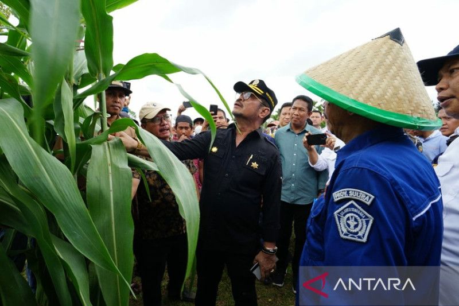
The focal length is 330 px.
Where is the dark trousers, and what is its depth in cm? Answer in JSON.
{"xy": [286, 233], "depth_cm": 255.0}
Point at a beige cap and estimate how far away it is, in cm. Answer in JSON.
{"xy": [151, 110], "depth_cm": 193.5}
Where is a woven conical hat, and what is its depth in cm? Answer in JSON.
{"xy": [376, 84], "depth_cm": 94.3}
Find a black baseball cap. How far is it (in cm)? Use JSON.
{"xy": [258, 91], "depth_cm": 192.0}
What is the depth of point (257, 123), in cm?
190.4
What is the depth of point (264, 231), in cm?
175.6
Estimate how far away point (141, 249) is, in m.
1.809
